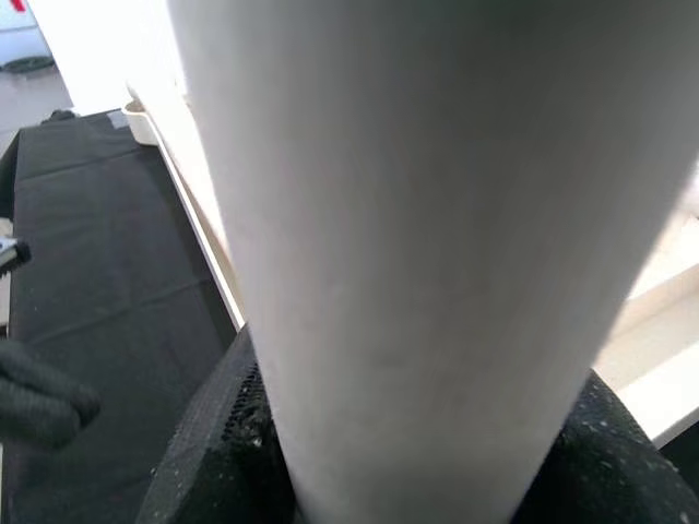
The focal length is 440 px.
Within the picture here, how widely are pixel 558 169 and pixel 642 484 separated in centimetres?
4.4

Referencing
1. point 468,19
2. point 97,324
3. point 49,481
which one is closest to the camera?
point 468,19

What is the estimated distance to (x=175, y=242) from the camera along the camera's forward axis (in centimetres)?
43.3

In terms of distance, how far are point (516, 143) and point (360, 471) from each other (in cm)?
4.3

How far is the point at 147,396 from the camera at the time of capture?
30.3 cm

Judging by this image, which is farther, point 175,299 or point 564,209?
point 175,299

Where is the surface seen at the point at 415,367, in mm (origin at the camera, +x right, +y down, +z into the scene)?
(8, 13, 52)

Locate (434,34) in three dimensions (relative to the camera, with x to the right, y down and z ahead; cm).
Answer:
(0.6, -1.7, 3.3)

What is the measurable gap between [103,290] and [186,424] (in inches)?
14.73

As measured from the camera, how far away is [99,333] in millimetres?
348

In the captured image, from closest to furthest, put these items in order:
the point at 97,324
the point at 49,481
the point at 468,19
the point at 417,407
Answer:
the point at 468,19 < the point at 417,407 < the point at 49,481 < the point at 97,324

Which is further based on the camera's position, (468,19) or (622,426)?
(622,426)

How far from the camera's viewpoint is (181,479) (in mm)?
56

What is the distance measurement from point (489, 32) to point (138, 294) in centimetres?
40.1

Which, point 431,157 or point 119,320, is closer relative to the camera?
point 431,157

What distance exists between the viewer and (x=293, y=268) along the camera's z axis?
0.05 meters

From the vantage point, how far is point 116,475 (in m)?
0.26

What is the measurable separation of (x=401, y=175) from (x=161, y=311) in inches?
14.41

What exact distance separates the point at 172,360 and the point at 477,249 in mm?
328

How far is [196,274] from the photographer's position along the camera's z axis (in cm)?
39.3

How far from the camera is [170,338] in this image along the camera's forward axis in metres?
0.34

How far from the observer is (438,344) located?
4.9 centimetres

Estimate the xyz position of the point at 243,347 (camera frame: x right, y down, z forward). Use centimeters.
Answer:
(-1.8, 1.5, 7.4)
